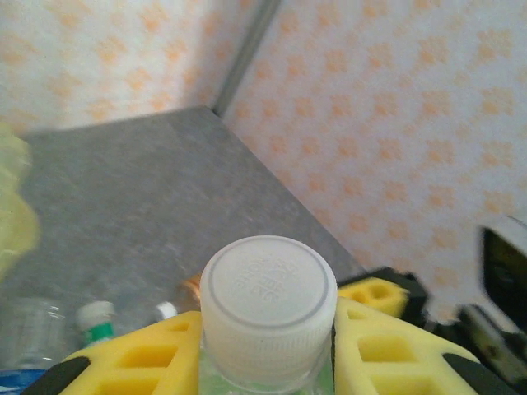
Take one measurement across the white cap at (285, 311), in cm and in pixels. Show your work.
True size ≈ 2.8 cm
Opposite edges: (202, 311), (334, 311)
Apparent size = 334 − 202 = 132 px
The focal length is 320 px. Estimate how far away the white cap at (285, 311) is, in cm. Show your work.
Distance = focal length × true size ÷ apparent size = 320 × 2.8 ÷ 132 = 6.8 cm
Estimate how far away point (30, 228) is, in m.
0.242
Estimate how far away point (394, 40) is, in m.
0.612
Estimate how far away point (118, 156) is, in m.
0.614
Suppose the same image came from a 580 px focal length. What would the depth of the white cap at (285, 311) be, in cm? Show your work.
Distance = focal length × true size ÷ apparent size = 580 × 2.8 ÷ 132 = 12.3 cm
